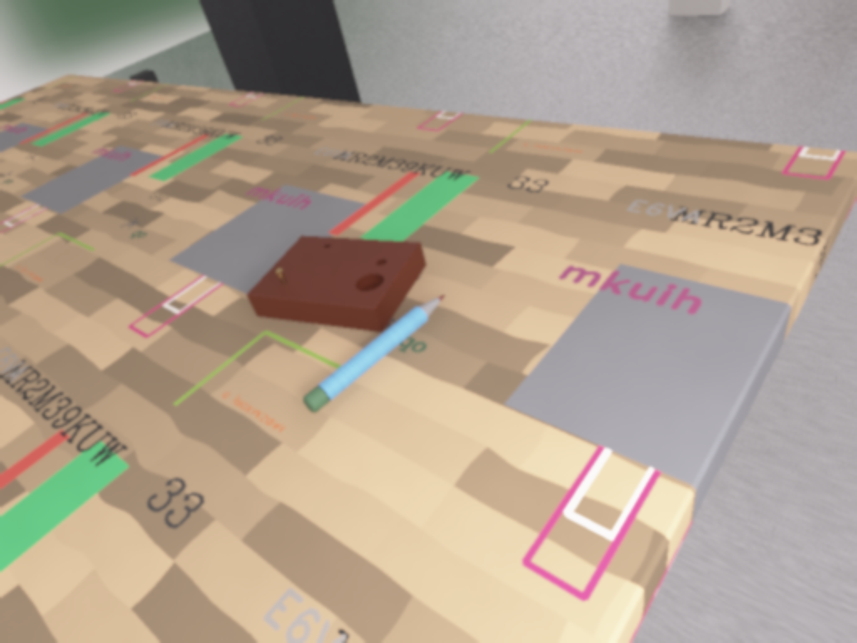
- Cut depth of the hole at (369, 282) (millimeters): 8
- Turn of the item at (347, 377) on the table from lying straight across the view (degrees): 46
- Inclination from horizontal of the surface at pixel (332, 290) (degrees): 0
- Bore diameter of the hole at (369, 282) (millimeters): 19
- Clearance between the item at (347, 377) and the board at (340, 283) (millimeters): 9
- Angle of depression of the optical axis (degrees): 39
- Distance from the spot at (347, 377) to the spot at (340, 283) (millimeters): 79
